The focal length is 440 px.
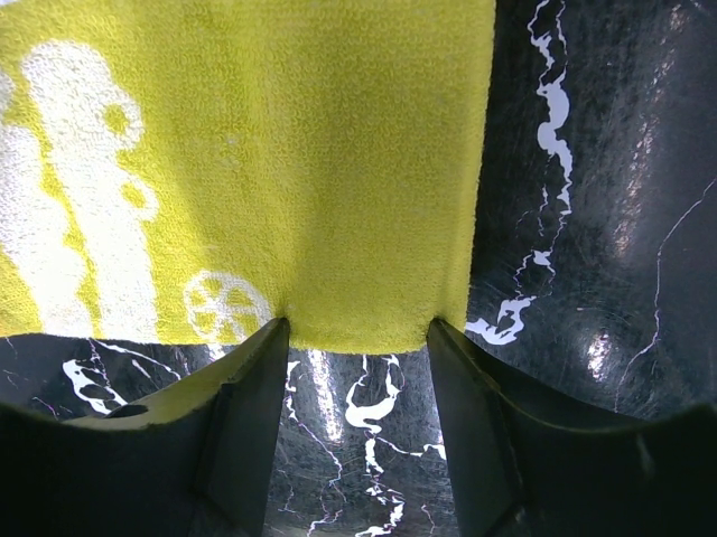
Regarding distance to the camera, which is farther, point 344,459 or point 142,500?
point 344,459

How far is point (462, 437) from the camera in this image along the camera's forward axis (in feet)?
0.342

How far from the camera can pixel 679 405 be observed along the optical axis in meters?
0.158

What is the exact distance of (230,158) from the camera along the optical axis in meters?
0.112

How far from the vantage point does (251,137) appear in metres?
0.108

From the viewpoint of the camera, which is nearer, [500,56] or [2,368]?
[500,56]

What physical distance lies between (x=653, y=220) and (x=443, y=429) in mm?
84

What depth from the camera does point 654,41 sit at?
0.322ft

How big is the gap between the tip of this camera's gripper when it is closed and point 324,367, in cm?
3.2

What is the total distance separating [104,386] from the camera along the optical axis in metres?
0.201

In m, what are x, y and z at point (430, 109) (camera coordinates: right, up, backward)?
(0.016, 0.038, -0.102)

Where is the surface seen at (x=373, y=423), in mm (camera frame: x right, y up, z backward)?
(5, -64, -188)

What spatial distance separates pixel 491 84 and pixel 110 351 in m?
0.179

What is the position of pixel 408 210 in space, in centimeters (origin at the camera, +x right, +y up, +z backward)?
(1.2, 1.6, -11.6)

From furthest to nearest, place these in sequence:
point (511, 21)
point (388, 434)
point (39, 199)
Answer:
1. point (388, 434)
2. point (39, 199)
3. point (511, 21)

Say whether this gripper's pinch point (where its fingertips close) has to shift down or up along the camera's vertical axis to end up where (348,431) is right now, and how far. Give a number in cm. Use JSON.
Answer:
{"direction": "down", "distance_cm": 5.0}

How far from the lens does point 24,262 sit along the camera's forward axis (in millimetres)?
138

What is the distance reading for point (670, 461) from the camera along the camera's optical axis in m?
0.039

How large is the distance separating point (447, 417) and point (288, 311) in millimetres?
58

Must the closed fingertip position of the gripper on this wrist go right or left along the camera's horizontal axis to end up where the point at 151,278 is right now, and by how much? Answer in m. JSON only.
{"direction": "left", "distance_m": 0.065}

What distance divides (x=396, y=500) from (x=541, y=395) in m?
0.166

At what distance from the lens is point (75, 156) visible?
0.115m

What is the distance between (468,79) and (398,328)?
7.5 cm

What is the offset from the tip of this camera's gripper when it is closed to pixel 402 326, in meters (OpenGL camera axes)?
(0.014, 0.003, 0.010)

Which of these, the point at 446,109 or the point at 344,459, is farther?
the point at 344,459

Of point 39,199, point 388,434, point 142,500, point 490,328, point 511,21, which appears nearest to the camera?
point 142,500

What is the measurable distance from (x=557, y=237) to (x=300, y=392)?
0.116 metres
